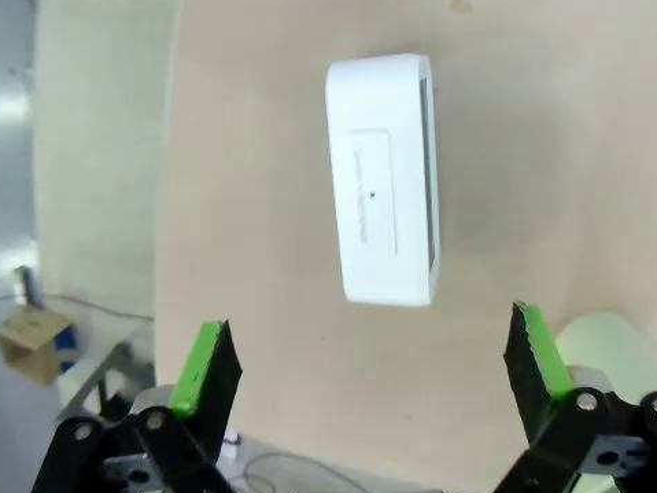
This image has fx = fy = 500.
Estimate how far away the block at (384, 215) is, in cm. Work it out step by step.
Physical size ≈ 13.0 cm
Opposite edges: (378, 56), (388, 305)
Apparent size = √((388 − 378)² + (305 − 56)²) = 249 px
Depth = focal length × physical size ÷ apparent size = 500 × 13.0 ÷ 249 = 26.1 cm
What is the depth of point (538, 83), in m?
0.281
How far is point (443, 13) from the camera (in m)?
0.286
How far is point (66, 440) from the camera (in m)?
0.086
